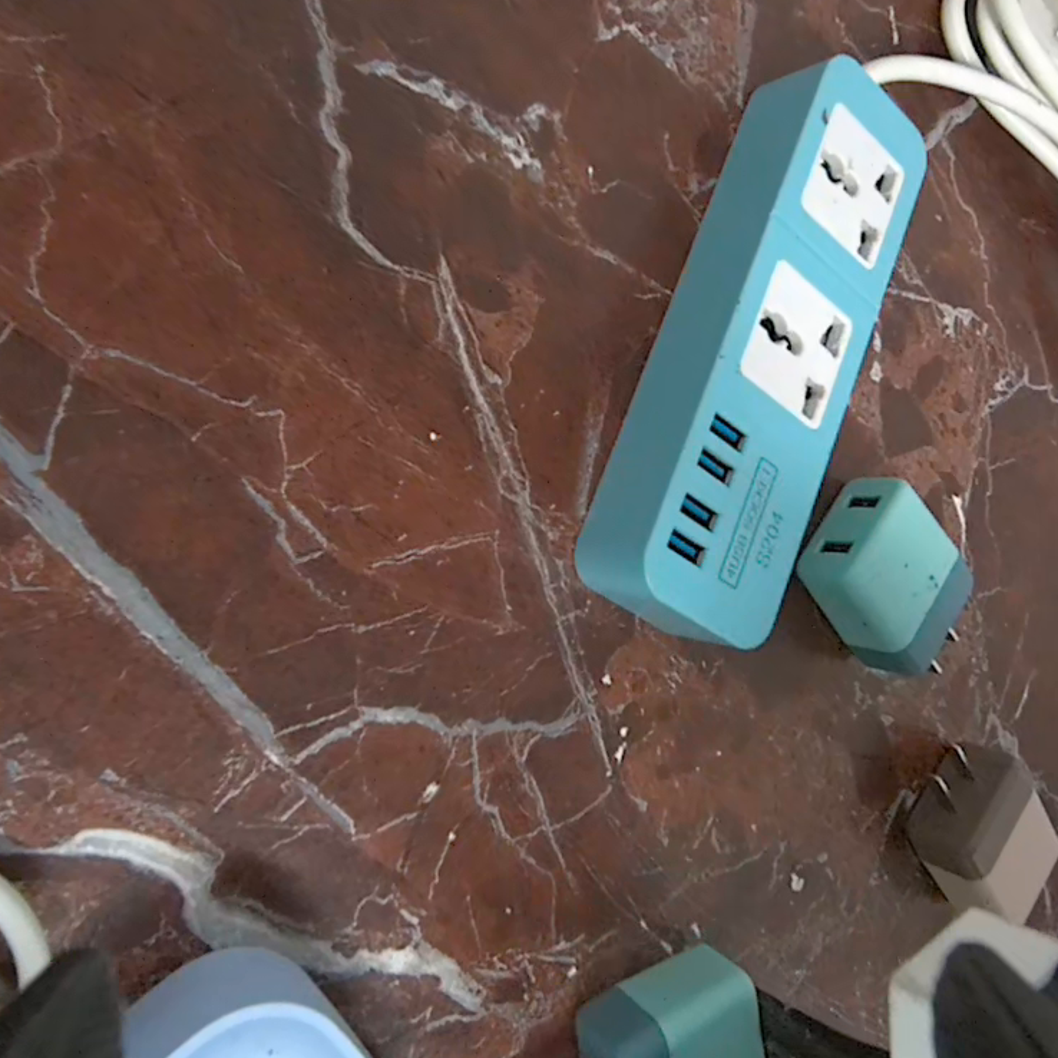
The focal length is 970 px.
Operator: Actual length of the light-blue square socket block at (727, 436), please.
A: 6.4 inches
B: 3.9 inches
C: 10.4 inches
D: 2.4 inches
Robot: A
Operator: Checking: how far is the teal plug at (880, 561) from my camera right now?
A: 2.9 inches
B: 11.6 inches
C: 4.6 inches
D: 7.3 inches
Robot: B
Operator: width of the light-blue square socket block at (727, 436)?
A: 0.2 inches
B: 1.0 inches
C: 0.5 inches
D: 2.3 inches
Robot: D
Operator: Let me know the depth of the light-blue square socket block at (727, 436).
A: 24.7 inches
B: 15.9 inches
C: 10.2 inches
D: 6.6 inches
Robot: C
